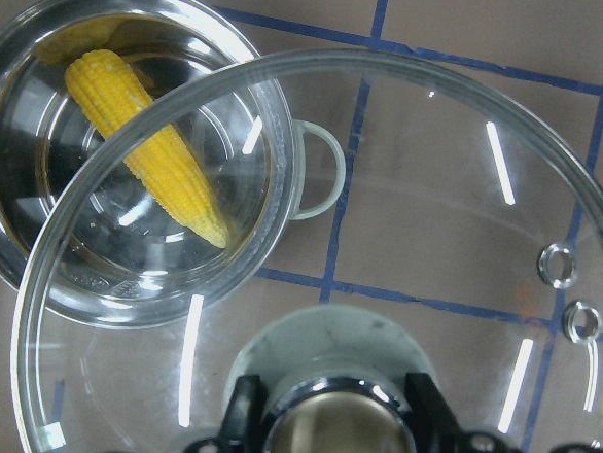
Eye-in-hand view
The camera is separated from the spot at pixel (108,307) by 35.0cm.
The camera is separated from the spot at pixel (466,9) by 45.9cm.
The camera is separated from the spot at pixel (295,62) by 18.7cm.
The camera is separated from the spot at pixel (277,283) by 47.0cm.
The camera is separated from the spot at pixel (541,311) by 48.3cm.
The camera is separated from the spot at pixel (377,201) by 46.9cm.
